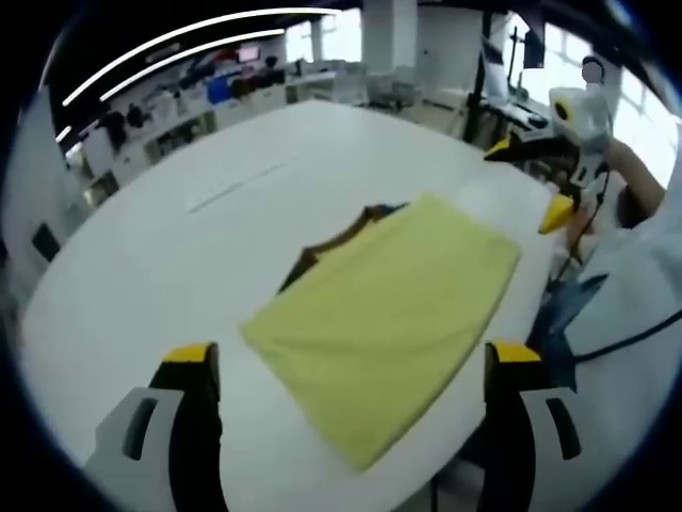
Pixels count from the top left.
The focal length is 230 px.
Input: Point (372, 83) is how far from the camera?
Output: 280.6cm.
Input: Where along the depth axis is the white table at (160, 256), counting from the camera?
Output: 30.7cm.
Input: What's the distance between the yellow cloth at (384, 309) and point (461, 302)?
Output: 9.5cm.
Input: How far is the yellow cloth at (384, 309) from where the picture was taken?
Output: 24.0cm.
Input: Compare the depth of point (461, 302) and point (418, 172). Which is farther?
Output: Point (418, 172).
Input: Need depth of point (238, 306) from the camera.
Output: 24.9cm.
